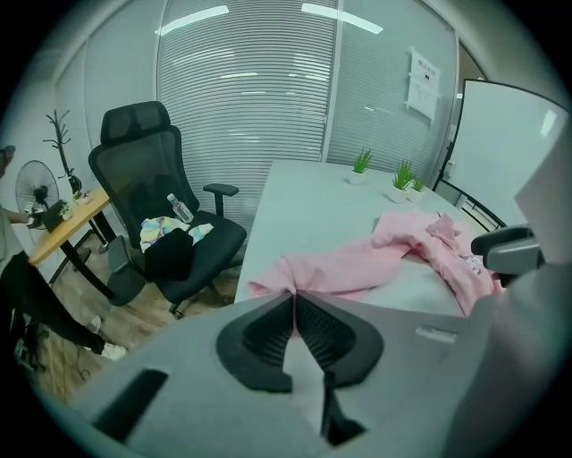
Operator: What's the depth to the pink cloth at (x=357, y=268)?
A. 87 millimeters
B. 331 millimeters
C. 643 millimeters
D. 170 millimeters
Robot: D
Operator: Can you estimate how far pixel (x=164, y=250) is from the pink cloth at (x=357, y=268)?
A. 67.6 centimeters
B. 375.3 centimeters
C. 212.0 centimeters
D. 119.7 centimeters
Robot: A
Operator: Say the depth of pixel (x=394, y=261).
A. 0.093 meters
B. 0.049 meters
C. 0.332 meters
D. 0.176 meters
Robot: D
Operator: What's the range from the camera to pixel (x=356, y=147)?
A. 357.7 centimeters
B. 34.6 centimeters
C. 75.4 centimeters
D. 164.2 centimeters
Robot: C
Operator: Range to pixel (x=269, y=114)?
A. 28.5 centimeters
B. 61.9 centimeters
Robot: B
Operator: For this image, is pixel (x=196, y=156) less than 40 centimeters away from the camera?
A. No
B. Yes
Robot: A
